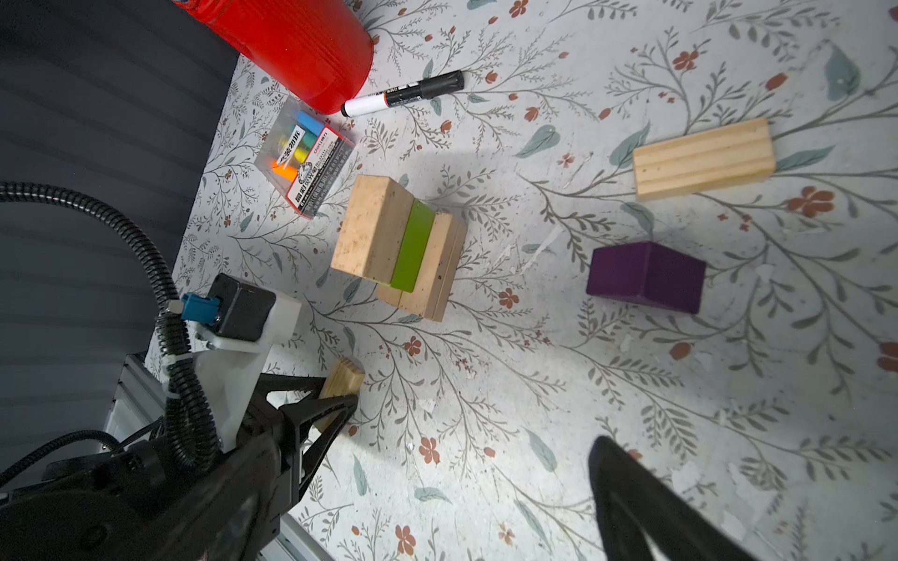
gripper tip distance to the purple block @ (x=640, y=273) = 5.7 inches
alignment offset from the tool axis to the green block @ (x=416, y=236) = 0.4 inches left, 0.3 inches up
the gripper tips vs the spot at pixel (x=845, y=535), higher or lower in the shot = higher
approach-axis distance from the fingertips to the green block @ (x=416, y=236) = 6.0 inches
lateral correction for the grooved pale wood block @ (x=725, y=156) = 6.4 inches right
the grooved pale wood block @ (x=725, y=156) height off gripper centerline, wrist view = 2.5 inches up
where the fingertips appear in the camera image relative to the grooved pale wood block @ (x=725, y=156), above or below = below
